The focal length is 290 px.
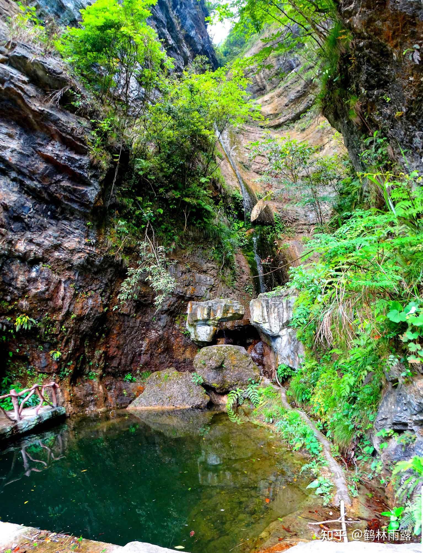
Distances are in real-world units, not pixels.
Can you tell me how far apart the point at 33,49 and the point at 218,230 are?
287 inches

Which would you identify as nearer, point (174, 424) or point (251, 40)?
point (174, 424)

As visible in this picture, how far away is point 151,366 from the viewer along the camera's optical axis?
867cm

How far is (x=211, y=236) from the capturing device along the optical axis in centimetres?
1057

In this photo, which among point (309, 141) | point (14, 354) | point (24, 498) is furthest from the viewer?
point (309, 141)

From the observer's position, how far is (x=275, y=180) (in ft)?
41.9

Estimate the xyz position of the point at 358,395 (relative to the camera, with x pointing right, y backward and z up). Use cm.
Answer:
(196, -384, -160)

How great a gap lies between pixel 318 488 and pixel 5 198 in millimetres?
8345

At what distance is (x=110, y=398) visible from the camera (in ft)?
25.1

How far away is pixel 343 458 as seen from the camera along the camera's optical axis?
3.86m

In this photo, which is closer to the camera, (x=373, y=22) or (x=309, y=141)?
(x=373, y=22)

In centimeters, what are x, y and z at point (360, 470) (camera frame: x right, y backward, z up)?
(182, -351, -237)

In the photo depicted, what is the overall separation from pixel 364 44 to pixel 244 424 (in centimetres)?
723

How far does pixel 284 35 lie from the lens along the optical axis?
12336mm

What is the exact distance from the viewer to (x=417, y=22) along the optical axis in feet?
12.9

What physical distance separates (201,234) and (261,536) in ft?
28.5

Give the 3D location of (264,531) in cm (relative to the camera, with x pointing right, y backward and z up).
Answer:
(53, -287, -256)

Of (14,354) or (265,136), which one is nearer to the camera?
(14,354)

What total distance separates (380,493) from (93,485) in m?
3.53

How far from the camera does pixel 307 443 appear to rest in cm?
435

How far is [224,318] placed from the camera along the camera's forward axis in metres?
8.45

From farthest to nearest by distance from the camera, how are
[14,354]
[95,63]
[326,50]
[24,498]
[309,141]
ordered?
[309,141] → [95,63] → [14,354] → [326,50] → [24,498]

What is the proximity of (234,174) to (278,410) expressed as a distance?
11265mm
